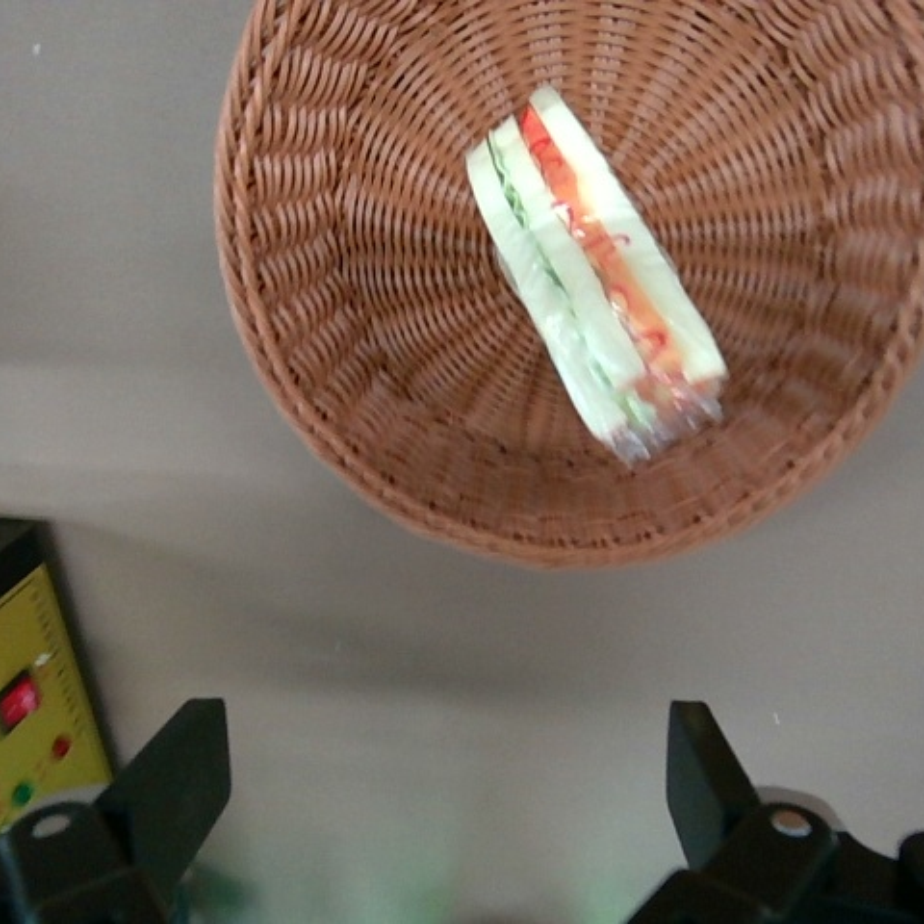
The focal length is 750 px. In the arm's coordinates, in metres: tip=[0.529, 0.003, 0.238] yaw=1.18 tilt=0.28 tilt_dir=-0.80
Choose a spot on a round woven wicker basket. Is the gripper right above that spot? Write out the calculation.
Round woven wicker basket: pixel (784, 135)
Going straight down, the gripper lands at: (532, 395)
Offset right in the image ≈ 0.104 m
Offset up in the image ≈ 0.115 m
Image right, in the arm's axes = (cos(yaw), sin(yaw)) = (cos(1.18), sin(1.18)) = (0.381, 0.925)
Image up, in the arm's axes = (-sin(yaw), cos(yaw)) = (-0.925, 0.381)
Move = offset right × image right + offset up × image up = 0.104 × (0.381, 0.925) + 0.115 × (-0.925, 0.381) = (-0.067, 0.140) m
Target = tip + move = (0.529, 0.003) + (-0.067, 0.140) = (0.462, 0.143) m
Distance to move = √((-0.067)² + 0.140²) = 0.155 m
Lined up (within 0.02 m)? 0.155 ≥ 0.02, so no
